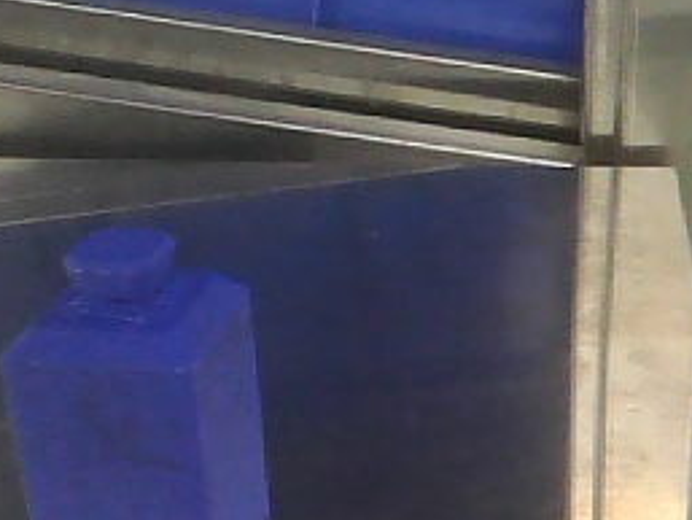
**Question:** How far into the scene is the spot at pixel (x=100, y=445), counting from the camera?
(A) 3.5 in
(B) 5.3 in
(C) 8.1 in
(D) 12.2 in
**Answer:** (D) 12.2 in

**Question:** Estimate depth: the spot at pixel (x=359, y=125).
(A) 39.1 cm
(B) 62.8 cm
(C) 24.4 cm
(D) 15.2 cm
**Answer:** (B) 62.8 cm

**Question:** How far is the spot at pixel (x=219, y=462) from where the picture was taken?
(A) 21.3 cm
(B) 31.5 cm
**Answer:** (B) 31.5 cm

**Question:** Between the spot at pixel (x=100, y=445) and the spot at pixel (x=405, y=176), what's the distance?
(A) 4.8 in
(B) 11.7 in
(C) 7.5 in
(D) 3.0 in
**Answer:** (B) 11.7 in

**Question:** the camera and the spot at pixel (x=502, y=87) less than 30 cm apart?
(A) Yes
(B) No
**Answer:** (B) No

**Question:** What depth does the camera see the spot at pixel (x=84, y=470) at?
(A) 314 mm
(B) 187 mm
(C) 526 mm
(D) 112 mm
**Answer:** (A) 314 mm

